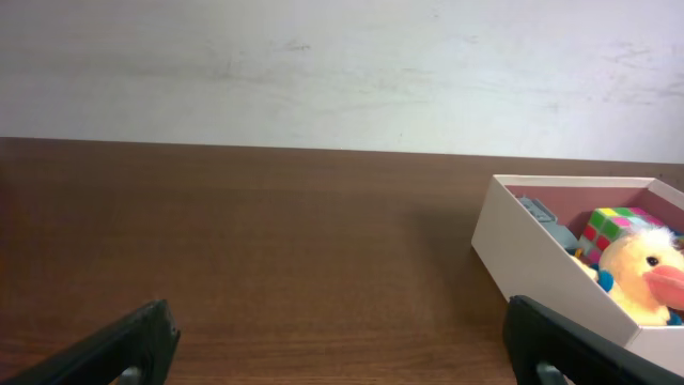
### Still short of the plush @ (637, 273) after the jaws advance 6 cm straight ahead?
yes

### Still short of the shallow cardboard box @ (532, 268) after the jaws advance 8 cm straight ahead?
yes

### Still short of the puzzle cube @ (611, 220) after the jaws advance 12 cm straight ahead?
yes

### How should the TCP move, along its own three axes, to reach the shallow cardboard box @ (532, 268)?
It's 170 mm to the right, 125 mm down and 177 mm forward.

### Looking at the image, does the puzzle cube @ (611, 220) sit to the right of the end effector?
yes

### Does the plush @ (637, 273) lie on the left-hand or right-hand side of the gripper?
Hmm, right.

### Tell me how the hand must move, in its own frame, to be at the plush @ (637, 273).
Measured from the fingertips in gripper coordinates, the plush @ (637, 273) lies 217 mm to the right, 92 mm down and 130 mm forward.

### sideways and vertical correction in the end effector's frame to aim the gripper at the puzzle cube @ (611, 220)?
Aligning the claw with the puzzle cube @ (611, 220) in the gripper's own frame takes 288 mm to the right and 117 mm down.

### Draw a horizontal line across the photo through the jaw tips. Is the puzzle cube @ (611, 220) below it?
No.

